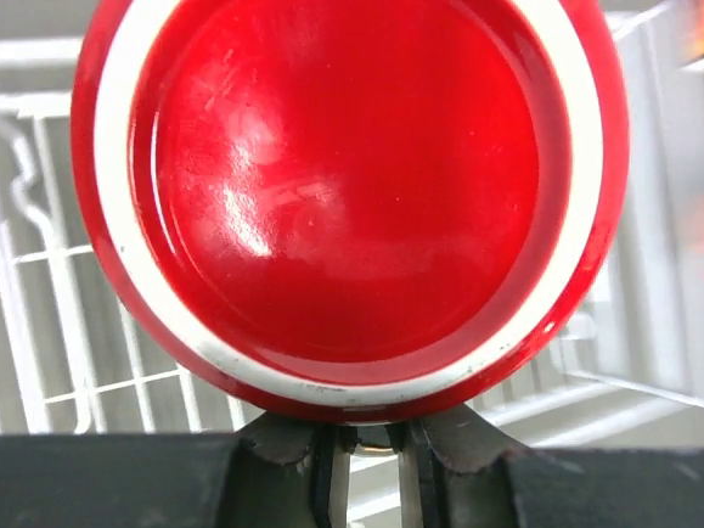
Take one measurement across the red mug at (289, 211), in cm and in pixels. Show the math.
Real span ≈ 8.3 cm
Edge pixels: (83, 211), (619, 211)
Span in pixels = 619 − 83 = 536 px
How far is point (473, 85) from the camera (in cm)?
7.5
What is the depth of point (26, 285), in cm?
30.9
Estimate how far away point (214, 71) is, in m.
0.079
